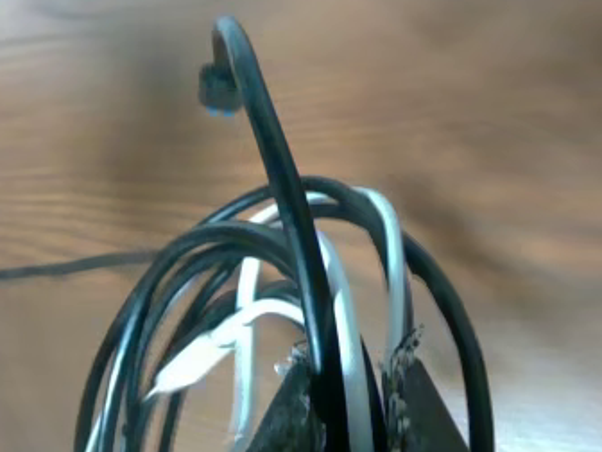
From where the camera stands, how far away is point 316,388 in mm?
82

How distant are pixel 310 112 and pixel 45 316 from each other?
0.886 feet

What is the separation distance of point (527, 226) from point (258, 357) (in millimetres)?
165

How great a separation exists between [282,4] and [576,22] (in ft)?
0.58

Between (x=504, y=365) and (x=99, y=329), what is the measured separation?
0.28 meters

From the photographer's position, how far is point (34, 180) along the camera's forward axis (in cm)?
49.2

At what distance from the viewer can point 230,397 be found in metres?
0.34

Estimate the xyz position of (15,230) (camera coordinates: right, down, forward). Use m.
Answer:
(-0.234, 0.003, 0.497)

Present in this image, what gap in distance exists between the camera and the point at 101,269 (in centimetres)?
42.6

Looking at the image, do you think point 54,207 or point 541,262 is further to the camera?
point 54,207

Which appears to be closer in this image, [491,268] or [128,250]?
[491,268]

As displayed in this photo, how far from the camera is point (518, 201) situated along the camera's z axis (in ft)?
0.85

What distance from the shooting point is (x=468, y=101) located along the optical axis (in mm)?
278

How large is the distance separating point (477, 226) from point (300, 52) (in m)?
0.15

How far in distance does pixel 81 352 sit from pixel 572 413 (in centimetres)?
32.8

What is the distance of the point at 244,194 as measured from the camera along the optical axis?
35.0 cm

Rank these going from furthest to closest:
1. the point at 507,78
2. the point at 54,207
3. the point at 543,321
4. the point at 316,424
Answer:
the point at 54,207
the point at 507,78
the point at 543,321
the point at 316,424

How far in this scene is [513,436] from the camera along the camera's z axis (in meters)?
0.25

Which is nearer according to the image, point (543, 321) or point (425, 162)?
point (543, 321)

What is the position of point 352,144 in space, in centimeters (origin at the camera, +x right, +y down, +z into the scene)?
(2.8, -4.4, 31.5)

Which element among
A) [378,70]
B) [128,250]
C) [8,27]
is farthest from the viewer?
[8,27]

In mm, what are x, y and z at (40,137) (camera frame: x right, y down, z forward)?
(-214, -74, 495)

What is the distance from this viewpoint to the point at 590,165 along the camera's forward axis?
0.792 ft
